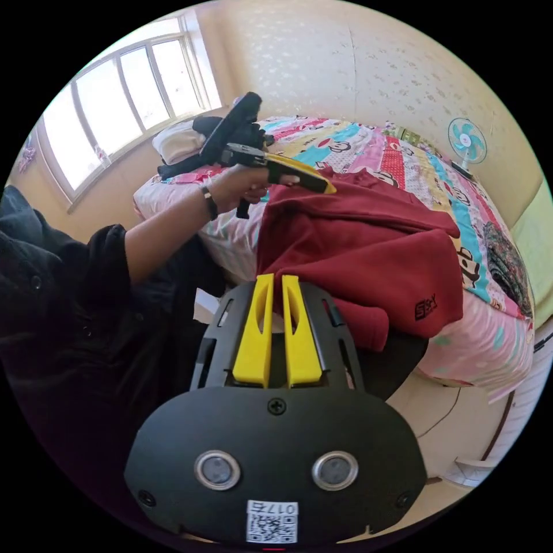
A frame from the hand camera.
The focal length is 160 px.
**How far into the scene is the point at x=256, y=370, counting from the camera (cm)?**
6.1cm

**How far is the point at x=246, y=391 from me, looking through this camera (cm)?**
4.8cm

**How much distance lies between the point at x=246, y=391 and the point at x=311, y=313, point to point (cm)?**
5.3cm

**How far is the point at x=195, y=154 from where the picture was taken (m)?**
0.595m

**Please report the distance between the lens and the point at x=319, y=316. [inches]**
3.3in

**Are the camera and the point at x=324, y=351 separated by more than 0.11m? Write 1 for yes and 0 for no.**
0

